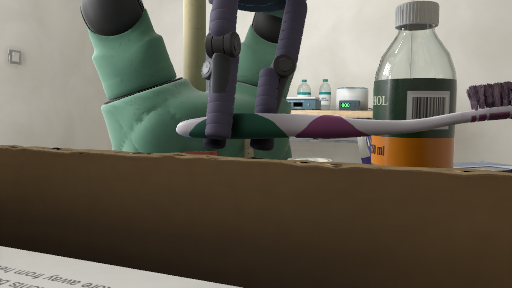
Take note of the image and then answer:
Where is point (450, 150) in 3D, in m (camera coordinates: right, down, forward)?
(0.132, 0.004, 0.289)

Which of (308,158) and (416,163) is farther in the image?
(308,158)

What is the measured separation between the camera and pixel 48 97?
289.5 centimetres

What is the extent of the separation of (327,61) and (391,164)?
269.0 cm

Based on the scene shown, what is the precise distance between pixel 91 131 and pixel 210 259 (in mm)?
3406

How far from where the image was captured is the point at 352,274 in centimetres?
10.6

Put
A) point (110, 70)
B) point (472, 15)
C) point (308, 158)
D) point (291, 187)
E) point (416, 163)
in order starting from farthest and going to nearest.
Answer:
point (472, 15)
point (110, 70)
point (308, 158)
point (416, 163)
point (291, 187)

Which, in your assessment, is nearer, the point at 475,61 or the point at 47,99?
the point at 475,61

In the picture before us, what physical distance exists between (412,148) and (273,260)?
20.0 cm

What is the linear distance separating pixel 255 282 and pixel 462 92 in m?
2.814

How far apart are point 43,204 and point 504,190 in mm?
134

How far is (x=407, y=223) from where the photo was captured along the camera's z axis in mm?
100

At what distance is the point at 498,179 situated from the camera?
0.093 metres

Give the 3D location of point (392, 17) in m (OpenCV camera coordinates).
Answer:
(0.872, -0.809, 2.722)

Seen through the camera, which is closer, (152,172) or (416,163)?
(152,172)

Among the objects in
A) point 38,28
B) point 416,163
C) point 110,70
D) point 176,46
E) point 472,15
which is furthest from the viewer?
point 176,46

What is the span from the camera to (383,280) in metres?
0.103

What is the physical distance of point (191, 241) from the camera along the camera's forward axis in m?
0.122

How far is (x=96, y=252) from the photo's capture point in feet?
0.442

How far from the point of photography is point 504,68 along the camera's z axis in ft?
8.255

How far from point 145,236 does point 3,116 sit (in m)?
2.889

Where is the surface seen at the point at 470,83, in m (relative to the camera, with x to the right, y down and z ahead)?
(1.303, -0.367, 2.586)

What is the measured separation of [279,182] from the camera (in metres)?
0.111
